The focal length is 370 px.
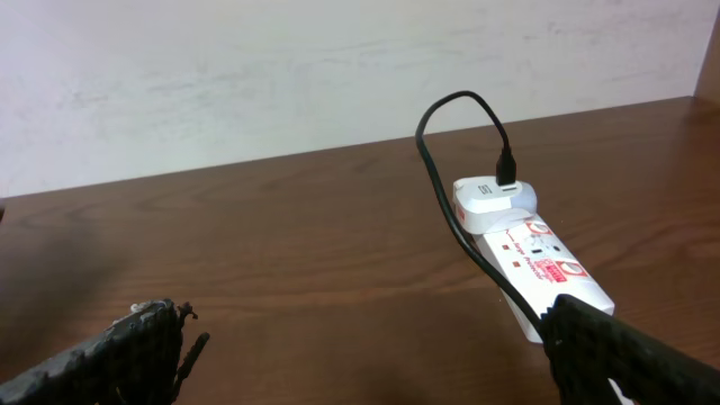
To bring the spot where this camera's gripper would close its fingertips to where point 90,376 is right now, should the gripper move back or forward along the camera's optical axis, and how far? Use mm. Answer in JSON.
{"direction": "back", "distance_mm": 30}

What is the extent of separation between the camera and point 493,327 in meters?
0.27

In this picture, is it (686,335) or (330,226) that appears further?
(330,226)

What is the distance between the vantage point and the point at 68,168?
603mm

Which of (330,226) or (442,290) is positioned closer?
(442,290)

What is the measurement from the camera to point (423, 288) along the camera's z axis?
1.029ft

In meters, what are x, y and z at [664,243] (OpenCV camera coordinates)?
(0.280, 0.039, 0.329)

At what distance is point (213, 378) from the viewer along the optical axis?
274mm

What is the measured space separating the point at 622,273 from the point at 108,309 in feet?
1.56

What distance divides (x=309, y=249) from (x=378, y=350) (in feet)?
0.48

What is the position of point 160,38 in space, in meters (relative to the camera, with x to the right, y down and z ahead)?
(-0.278, -0.229, 0.512)

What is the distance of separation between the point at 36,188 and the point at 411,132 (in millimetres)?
645

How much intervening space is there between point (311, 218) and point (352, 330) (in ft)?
0.58

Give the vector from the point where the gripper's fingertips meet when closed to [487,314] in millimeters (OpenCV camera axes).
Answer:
(101, 53, 185)

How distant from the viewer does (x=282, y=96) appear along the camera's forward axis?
56.2 centimetres

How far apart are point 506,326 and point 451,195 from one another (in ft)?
0.63

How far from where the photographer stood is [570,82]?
574mm

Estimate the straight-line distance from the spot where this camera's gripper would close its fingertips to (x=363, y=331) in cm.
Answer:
20.4

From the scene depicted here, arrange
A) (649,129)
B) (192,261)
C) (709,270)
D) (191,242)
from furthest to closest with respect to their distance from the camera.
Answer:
(649,129)
(191,242)
(192,261)
(709,270)

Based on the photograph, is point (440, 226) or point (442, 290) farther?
point (440, 226)

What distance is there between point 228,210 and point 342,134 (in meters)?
0.22

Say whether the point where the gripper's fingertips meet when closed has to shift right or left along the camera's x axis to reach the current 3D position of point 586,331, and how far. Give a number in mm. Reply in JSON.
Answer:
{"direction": "right", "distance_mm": 51}

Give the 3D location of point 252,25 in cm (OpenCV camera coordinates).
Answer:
(-14.6, -24.6, 51.0)

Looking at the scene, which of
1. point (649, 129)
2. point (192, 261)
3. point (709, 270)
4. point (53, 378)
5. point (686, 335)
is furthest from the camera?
point (649, 129)

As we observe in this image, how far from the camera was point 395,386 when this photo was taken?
0.805 ft

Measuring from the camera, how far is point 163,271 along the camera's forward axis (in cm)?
39.6

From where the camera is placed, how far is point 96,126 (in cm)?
57.0
